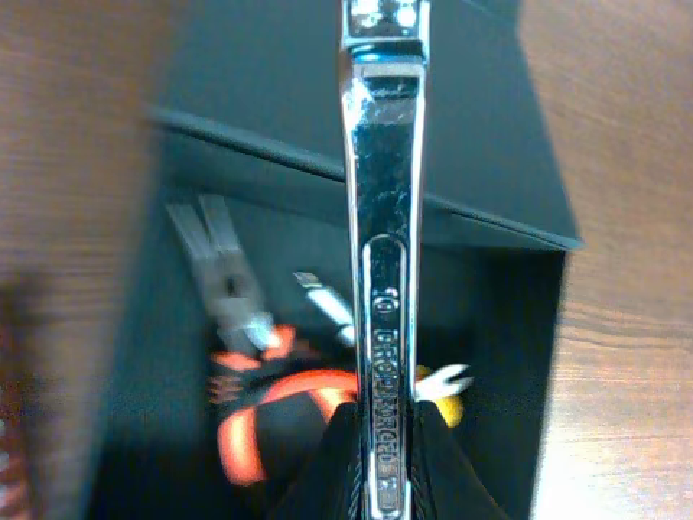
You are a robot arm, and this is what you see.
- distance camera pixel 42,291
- about 221 mm
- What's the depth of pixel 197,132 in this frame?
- about 167 mm
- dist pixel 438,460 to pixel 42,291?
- about 214 mm
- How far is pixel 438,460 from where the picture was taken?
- about 66 mm
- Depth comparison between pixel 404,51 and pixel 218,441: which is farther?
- pixel 218,441
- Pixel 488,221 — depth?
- about 211 mm
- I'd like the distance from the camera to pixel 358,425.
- about 81 mm
